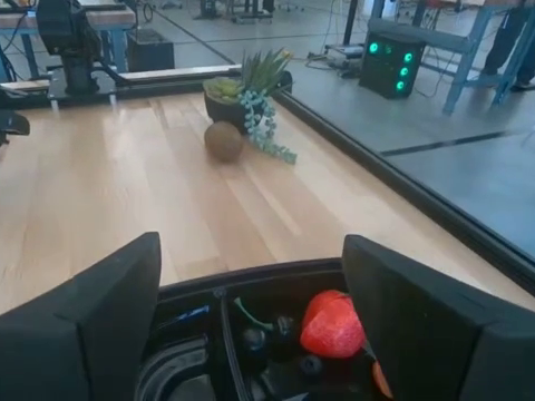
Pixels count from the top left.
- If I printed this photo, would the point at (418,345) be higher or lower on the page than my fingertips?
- The point at (418,345) is lower in the photo.
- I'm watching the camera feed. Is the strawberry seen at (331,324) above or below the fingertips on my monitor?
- The strawberry seen at (331,324) appears below the fingertips in the photo.
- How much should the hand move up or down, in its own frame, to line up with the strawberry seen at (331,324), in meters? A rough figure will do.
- Move the gripper 0.11 m down.
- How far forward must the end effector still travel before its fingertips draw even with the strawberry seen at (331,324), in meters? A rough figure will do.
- I'd say 0.10 m.
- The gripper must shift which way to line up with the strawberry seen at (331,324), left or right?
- Pretty sure it's right.
